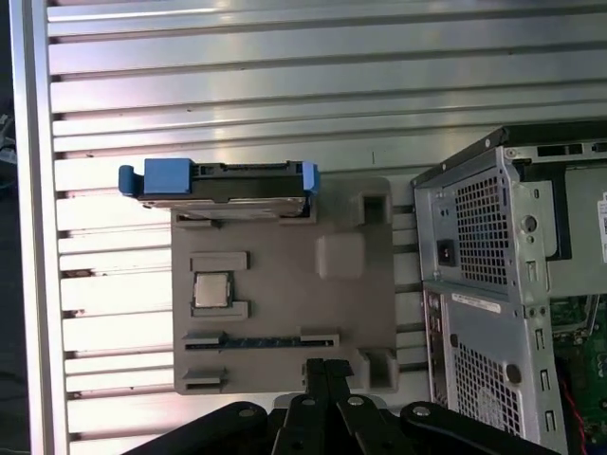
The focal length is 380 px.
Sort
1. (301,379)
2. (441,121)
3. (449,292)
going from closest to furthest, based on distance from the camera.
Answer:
1. (449,292)
2. (301,379)
3. (441,121)

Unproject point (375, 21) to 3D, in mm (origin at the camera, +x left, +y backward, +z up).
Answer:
(-76, -388, 221)

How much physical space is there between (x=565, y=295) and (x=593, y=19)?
1.147 feet

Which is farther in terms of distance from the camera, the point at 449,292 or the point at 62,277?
the point at 62,277

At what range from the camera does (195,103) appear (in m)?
0.382

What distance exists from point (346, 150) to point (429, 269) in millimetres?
144

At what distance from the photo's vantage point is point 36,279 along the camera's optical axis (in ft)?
1.216

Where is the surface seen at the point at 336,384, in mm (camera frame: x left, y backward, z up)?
(-13, -138, -56)

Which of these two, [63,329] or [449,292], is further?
[63,329]

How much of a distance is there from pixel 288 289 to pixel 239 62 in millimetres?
237

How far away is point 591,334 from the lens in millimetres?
362

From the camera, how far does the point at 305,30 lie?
38.6 cm

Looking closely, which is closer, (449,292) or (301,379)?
(449,292)

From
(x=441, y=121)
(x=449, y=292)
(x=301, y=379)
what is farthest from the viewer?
(x=441, y=121)

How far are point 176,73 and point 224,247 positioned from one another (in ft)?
0.611

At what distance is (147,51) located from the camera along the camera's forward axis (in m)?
0.382

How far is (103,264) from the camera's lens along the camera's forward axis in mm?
373

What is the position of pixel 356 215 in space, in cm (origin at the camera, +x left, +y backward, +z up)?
(-4.9, -34.4, 1.6)

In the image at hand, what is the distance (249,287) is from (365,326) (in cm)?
11.9

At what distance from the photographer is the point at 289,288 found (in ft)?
1.205

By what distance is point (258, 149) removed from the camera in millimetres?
381

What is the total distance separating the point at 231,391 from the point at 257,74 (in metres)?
0.318

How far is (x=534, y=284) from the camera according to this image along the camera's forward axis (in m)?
0.208
